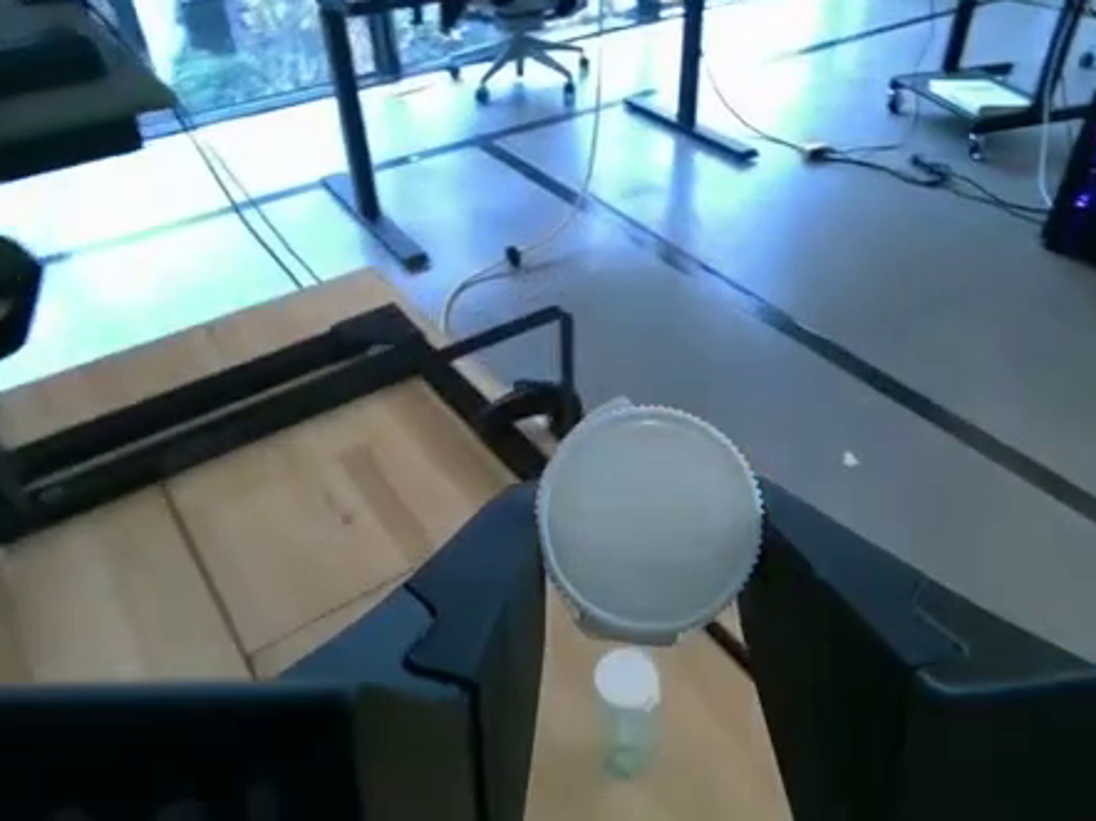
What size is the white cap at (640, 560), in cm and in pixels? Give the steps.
Actual span ~ 2.7 cm
Endpoints: (627, 643), (666, 409)
Span in pixels = sqrt((666 - 627)**2 + (643 - 409)**2) = 237 px
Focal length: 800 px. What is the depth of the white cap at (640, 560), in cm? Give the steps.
Distance = focal length * actual span / span in pixels = 800 * 2.7 / 237 = 9.1 cm
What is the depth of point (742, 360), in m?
2.117
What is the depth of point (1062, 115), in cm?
308.5
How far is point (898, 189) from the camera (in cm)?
289.7
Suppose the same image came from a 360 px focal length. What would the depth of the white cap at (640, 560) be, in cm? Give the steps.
Distance = focal length * actual span / span in pixels = 360 * 2.7 / 237 = 4.1 cm
